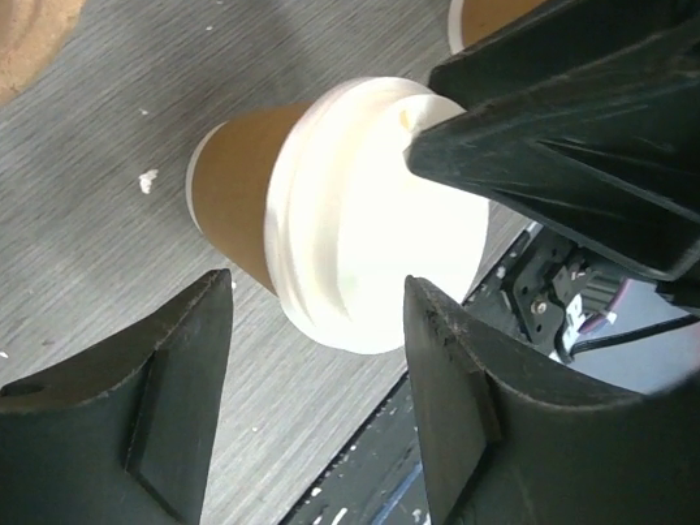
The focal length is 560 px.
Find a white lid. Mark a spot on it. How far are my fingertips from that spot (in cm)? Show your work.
Where the fingertips would meet: at (315, 283), depth ≈ 14.9 cm
White lid: at (368, 226), depth ≈ 16.0 cm
Ahead = object depth − fingertip depth = 16.0 − 14.9 = 1.1 cm
Right of the fingertips ≈ 1.5 cm
Down from the fingertips ≈ -1.5 cm
Total distance = √(ahead² + right² + down²) = √(1.1² + 1.5² + (-1.5)²) = 2.4 cm
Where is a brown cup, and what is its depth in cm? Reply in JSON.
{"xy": [234, 159], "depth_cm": 19.7}
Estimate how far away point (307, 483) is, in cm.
30.8
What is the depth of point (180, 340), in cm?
9.5
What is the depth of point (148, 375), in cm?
7.9
